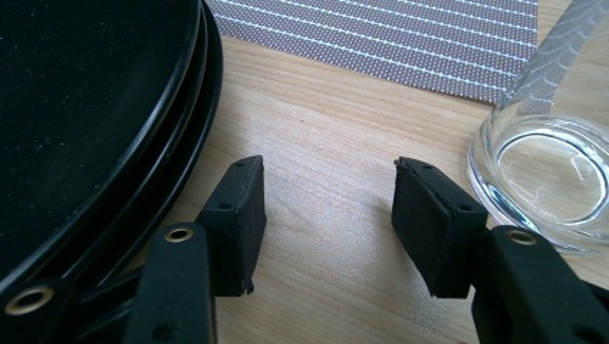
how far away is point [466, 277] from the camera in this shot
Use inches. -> 3 inches
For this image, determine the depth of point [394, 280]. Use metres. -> 0.10 metres
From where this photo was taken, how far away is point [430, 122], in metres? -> 0.13 metres
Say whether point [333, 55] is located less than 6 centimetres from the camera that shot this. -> no
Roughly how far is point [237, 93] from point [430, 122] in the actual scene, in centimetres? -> 8 centimetres
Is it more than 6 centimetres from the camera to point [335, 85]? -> yes
